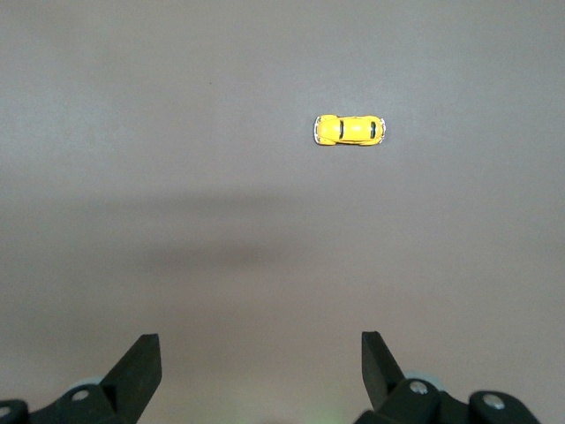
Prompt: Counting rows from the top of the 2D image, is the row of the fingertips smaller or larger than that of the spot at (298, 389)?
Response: smaller

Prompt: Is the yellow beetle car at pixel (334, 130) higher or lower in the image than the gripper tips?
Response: higher

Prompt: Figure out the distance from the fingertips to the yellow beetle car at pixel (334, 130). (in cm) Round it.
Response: 42 cm

